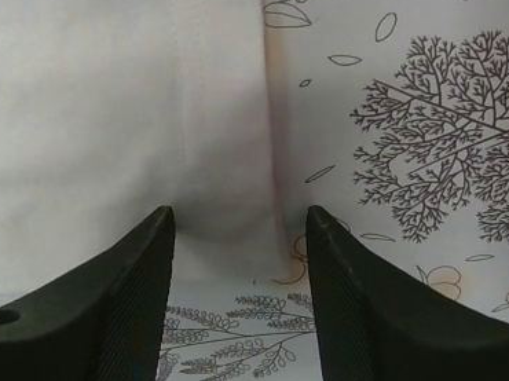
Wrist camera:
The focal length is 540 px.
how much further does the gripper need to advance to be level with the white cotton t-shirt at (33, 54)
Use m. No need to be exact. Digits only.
0.02
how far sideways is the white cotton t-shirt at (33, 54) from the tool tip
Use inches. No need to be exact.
left: 2
